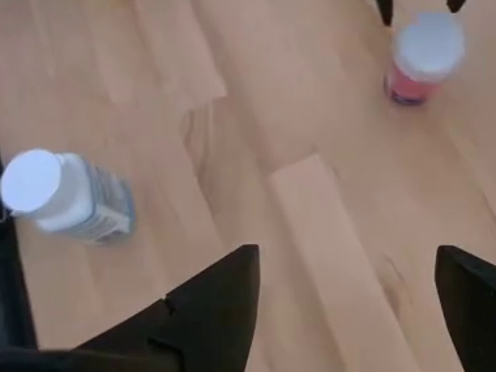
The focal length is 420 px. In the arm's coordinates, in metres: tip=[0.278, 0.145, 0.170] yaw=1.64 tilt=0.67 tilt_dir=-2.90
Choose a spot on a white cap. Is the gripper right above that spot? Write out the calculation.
White cap: at (30, 180)
Where the gripper would land: (366, 295)
Error right in the image ≈ -0.189 m
Error up in the image ≈ 0.061 m
Image right, in the arm's axes = (cos(yaw), sin(yaw)) = (cos(1.64), sin(1.64)) = (-0.069, 0.998)
Image up, in the arm's axes = (-sin(yaw), cos(yaw)) = (-0.998, -0.069)
Move = error right × image right + error up × image up = -0.189 × (-0.069, 0.998) + 0.061 × (-0.998, -0.069) = (-0.048, -0.193) m
Target = tip + move = (0.278, 0.145) + (-0.048, -0.193) = (0.230, -0.048) m
Distance to move = √((-0.048)² + (-0.193)²) = 0.199 m
Lined up (within 0.02 m)? 0.199 ≥ 0.02, so no
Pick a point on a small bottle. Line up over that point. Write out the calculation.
Small bottle: at (62, 192)
Where the gripper would land: (366, 295)
Error right in the image ≈ -0.174 m
Error up in the image ≈ 0.055 m
Image right, in the arm's axes = (cos(yaw), sin(yaw)) = (cos(1.64), sin(1.64)) = (-0.069, 0.998)
Image up, in the arm's axes = (-sin(yaw), cos(yaw)) = (-0.998, -0.069)
Move = error right × image right + error up × image up = -0.174 × (-0.069, 0.998) + 0.055 × (-0.998, -0.069) = (-0.043, -0.177) m
Target = tip + move = (0.278, 0.145) + (-0.043, -0.177) = (0.235, -0.032) m
Distance to move = √((-0.043)² + (-0.177)²) = 0.182 m
Lined up to begin with (within 0.02 m)? 0.182 ≥ 0.02, so no
